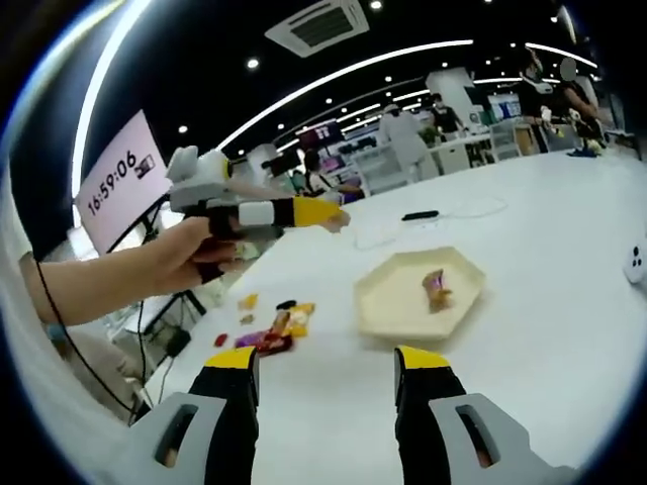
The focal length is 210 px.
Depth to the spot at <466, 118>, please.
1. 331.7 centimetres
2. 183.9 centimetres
1.
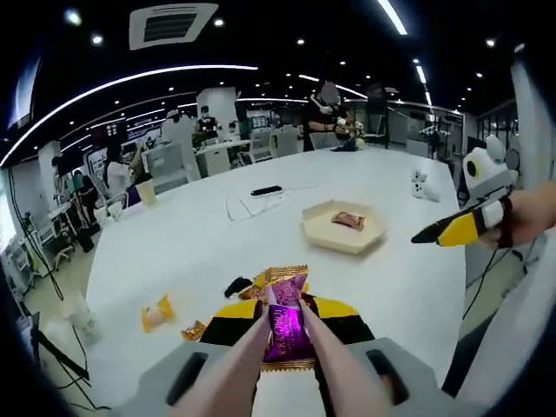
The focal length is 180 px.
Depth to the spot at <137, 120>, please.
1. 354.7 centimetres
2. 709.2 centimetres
1.
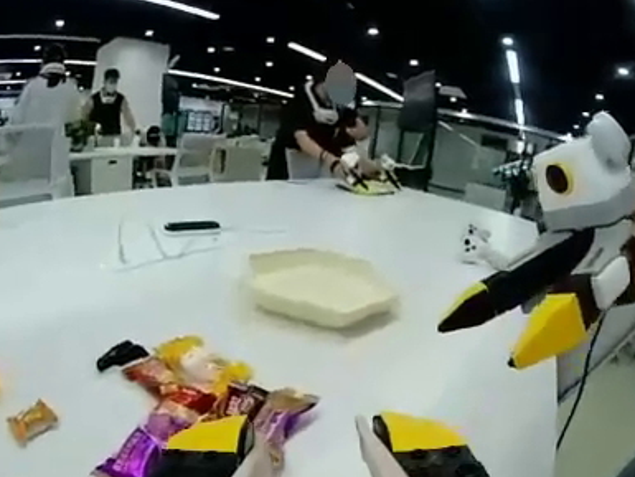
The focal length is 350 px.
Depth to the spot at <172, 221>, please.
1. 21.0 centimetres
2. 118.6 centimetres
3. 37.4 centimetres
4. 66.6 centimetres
4.
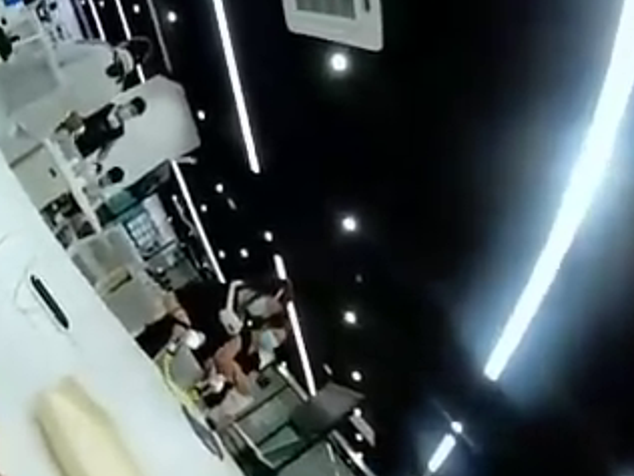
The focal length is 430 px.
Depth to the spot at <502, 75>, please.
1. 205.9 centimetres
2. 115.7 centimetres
1.
